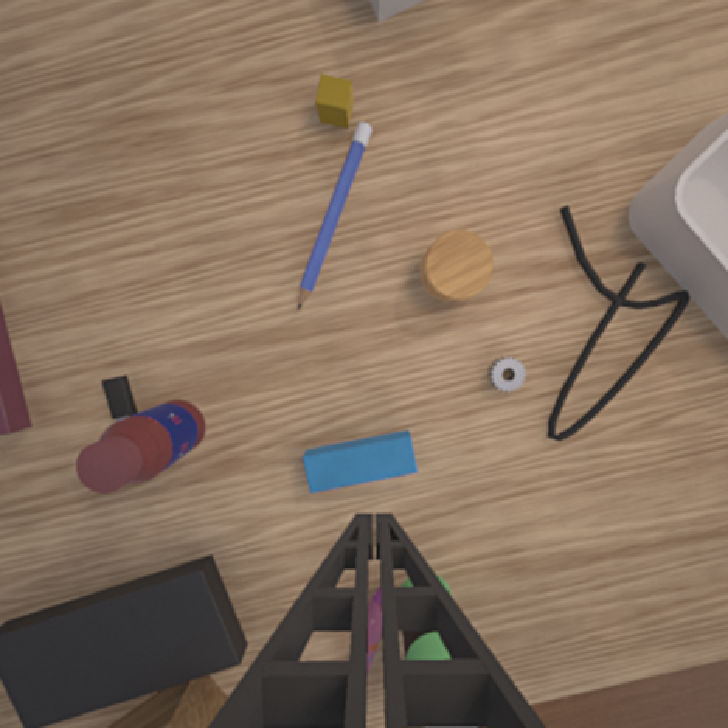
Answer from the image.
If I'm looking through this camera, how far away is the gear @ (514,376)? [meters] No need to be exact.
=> The gear @ (514,376) sits about 0.30 meters away.
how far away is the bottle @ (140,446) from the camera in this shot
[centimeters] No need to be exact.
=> Somewhere near 24 centimeters.
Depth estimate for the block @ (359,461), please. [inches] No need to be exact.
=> That's 12 inches.
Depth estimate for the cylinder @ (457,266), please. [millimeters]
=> 273 millimeters or so.
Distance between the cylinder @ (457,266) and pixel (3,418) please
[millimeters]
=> Close to 348 millimeters.
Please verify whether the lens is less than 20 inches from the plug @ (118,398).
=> Yes.
